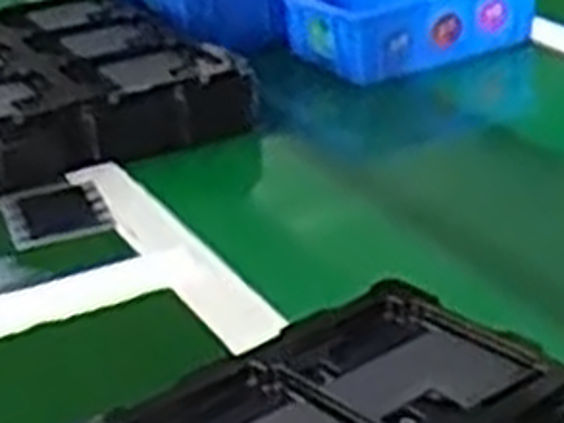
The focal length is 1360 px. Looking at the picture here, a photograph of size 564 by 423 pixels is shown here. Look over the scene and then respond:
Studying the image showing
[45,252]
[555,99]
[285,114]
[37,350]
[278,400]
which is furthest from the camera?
[555,99]

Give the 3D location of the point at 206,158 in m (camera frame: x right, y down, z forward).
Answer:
(-0.058, -0.041, 1.043)

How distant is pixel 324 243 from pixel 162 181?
0.194 meters

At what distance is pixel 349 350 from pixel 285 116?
1.210 ft

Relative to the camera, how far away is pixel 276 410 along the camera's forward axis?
699mm

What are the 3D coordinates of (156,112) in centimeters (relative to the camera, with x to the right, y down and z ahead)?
(-9.5, -7.5, 102.7)

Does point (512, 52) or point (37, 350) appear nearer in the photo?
point (37, 350)

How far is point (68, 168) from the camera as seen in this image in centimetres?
100.3

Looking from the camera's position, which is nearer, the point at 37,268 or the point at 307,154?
the point at 37,268

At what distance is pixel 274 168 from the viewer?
1.089 meters

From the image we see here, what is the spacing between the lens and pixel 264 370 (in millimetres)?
725

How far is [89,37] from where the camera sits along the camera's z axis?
3.764 ft

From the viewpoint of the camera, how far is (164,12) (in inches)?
47.37

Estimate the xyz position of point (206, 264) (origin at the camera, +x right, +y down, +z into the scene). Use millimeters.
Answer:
(-48, 34, 872)

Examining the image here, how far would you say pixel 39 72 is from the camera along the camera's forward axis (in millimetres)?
1083

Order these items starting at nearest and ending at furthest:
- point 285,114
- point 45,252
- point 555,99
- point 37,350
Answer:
point 37,350 < point 45,252 < point 285,114 < point 555,99

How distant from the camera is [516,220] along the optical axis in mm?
1793

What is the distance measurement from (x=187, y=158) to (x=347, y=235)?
0.201 meters

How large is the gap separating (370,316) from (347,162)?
38.5 centimetres

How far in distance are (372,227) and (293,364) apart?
46.8 cm

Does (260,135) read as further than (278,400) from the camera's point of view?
Yes

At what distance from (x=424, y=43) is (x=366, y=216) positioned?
0.156 meters

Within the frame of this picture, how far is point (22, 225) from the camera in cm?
97.1
